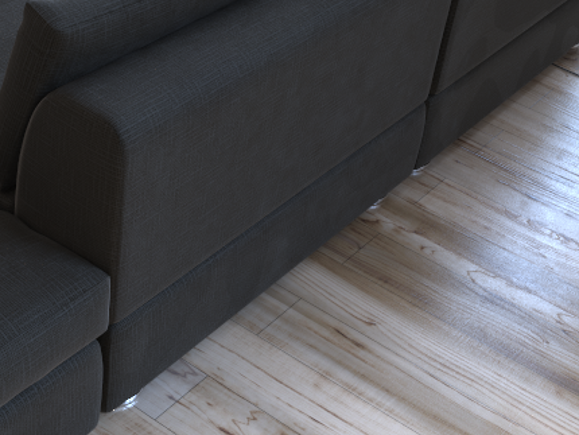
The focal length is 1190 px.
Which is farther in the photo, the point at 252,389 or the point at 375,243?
the point at 375,243

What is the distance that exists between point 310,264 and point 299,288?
0.08 m

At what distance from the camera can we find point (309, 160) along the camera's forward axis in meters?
2.11

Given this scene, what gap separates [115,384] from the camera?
1876mm

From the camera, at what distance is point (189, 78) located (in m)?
1.71

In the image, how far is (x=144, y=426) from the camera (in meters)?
1.95

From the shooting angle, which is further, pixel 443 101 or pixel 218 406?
pixel 443 101

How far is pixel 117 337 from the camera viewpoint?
182 cm

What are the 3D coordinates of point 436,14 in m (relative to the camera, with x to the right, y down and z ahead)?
(0.28, -0.39, 2.29)

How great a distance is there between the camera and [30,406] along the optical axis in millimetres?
1683

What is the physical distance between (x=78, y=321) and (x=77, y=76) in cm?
35

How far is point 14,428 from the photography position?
5.48 ft

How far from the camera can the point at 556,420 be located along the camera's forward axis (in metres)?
2.09

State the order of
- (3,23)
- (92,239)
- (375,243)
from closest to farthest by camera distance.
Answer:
(92,239) < (3,23) < (375,243)

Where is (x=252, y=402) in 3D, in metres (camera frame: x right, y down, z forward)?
(-0.06, 0.31, 2.03)

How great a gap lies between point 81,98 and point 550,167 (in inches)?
55.7

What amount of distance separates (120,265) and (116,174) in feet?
0.55

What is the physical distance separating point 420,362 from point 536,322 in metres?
0.28

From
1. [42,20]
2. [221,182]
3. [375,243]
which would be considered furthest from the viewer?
[375,243]

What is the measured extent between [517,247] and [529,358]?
0.33 meters

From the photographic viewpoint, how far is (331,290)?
2287 mm

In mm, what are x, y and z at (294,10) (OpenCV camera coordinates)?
(7, -336, 1921)

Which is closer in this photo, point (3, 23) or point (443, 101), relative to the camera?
point (3, 23)
